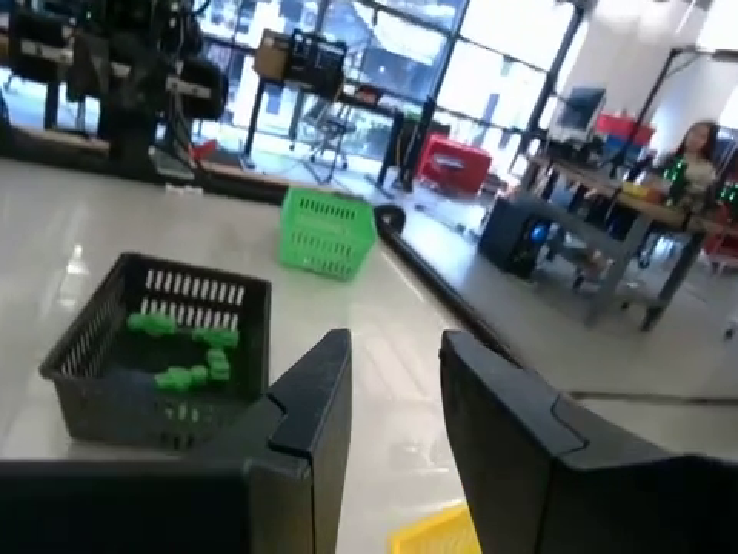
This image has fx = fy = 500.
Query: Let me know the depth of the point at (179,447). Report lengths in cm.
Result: 27.6 cm
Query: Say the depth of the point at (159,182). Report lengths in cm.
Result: 67.9 cm
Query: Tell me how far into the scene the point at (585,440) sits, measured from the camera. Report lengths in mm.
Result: 63 mm
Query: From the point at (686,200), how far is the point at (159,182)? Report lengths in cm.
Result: 330.7 cm
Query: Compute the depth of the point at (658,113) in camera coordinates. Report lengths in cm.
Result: 374.2 cm
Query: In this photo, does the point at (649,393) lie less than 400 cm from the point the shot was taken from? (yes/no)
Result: yes
